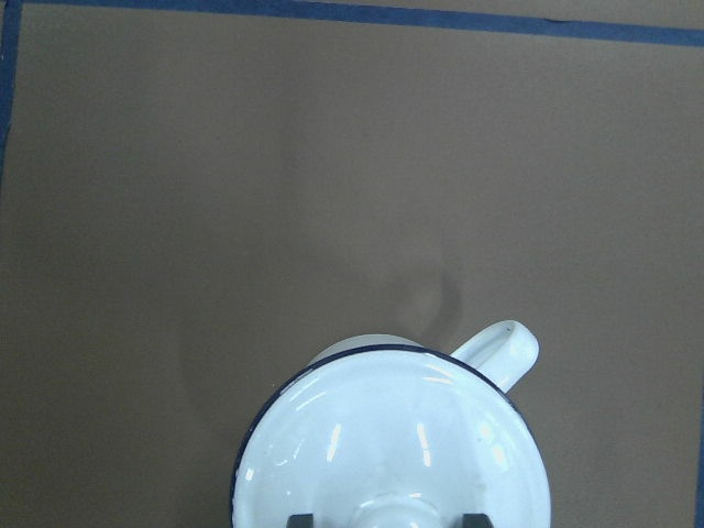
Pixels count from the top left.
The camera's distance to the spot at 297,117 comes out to 28.1 centimetres.
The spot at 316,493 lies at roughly 16.4 centimetres from the camera.
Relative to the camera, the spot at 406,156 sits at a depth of 28.0 centimetres.
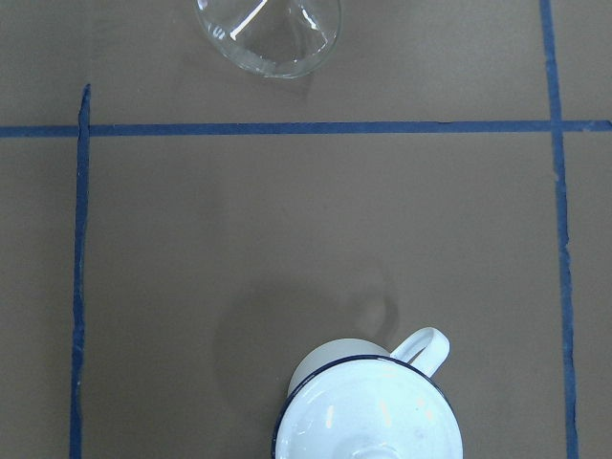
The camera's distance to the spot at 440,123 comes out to 39.3 centimetres.
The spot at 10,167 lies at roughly 37.4 centimetres from the camera.
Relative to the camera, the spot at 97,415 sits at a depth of 36.2 centimetres.
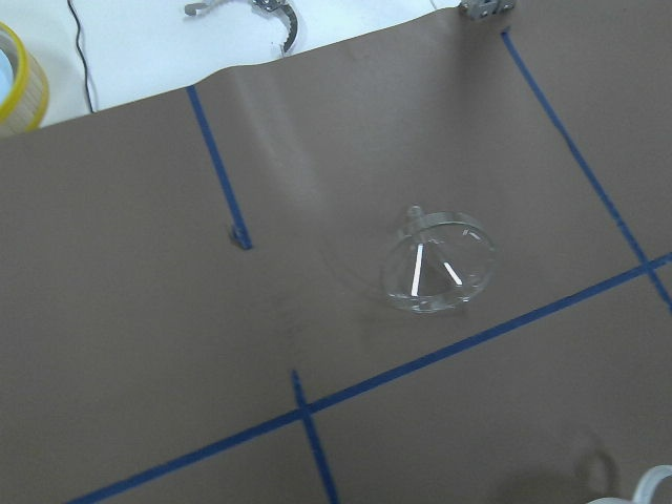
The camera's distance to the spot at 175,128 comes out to 56.0 centimetres.
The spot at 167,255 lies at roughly 51.1 centimetres from the camera.
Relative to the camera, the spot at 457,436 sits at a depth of 46.3 centimetres.
